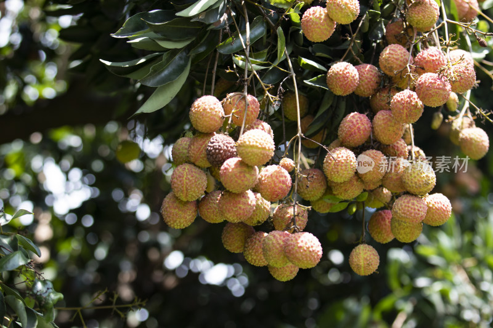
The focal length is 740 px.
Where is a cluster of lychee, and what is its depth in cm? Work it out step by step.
Position in the image: (239, 187)
Endpoints: (191, 108), (293, 277)
Span in pixels = sqrt((293 - 191)**2 + (277 - 108)**2) = 197 px
Actual span ~ 17.2 cm
Depth = focal length * actual span / span in pixels = 740 * 17.2 / 197 = 64.6 cm
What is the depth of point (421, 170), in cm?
67.2
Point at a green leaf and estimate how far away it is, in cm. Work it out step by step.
Position in the image: (140, 23)
Endpoints: (111, 35), (172, 11)
Span in pixels = sqrt((172 - 111)**2 + (35 - 11)**2) = 66 px
Actual span ~ 6.0 cm
Depth = focal length * actual span / span in pixels = 740 * 6.0 / 66 = 67.3 cm
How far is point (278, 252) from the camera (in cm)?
63.3
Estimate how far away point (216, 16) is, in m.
0.674
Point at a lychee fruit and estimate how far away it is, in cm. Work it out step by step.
Position in the image: (317, 24)
Endpoints: (310, 7), (323, 40)
Span in pixels = sqrt((323 - 310)**2 + (40 - 7)**2) = 35 px
Actual span ~ 3.3 cm
Depth = focal length * actual span / span in pixels = 740 * 3.3 / 35 = 69.8 cm
